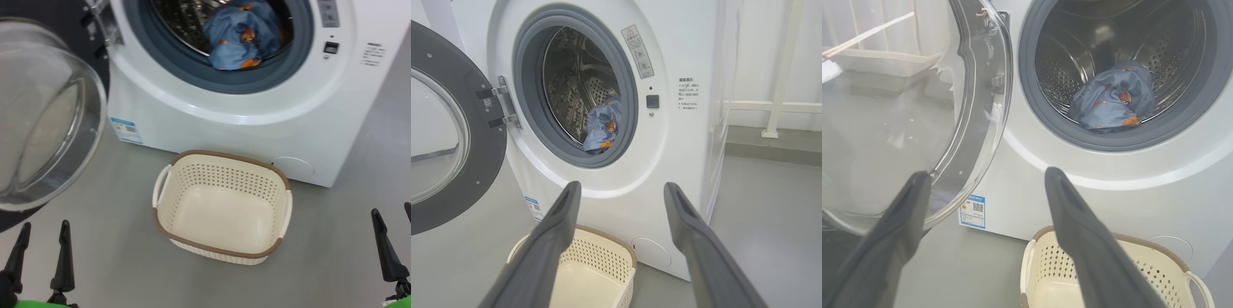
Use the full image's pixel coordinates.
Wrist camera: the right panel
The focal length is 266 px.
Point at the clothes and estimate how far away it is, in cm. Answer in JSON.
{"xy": [1112, 105], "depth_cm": 53.4}
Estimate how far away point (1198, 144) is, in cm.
45.8
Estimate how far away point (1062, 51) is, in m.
0.785
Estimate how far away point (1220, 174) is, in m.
0.455
